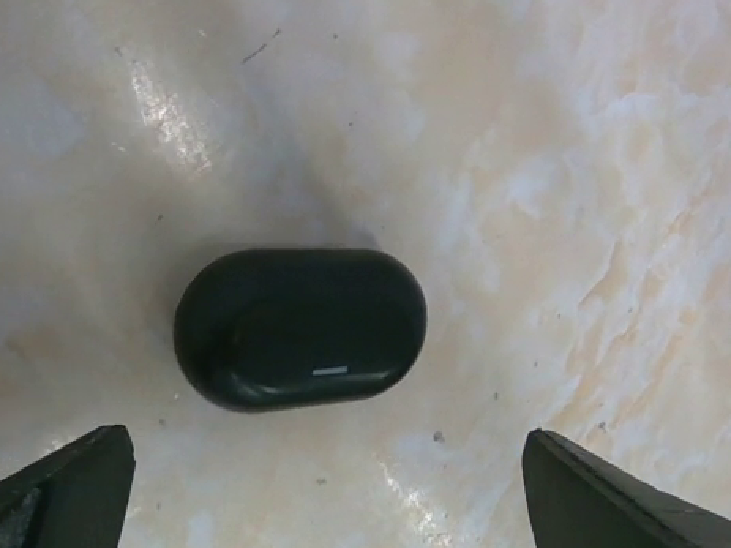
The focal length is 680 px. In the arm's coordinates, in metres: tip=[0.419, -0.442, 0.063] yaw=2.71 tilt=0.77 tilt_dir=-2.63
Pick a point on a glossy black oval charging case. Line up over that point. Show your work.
Glossy black oval charging case: pixel (299, 329)
Where the gripper would land: (283, 422)
Gap right in the picture ~ 0.003 m
Gap up in the picture ~ 0.023 m
Picture right, in the arm's axes = (cos(yaw), sin(yaw)) = (cos(2.71), sin(2.71)) = (-0.908, 0.418)
Picture up, in the arm's axes = (-sin(yaw), cos(yaw)) = (-0.418, -0.908)
Move = gap right * picture right + gap up * picture up = 0.003 * (-0.908, 0.418) + 0.023 * (-0.418, -0.908) = (-0.012, -0.020) m
New position = tip + move = (0.419, -0.442) + (-0.012, -0.020) = (0.407, -0.462) m
Length of the move = sqrt((-0.012)**2 + (-0.020)**2) = 0.023 m
Already lined up (within 0.02 m)? 0.023 >= 0.02, so no
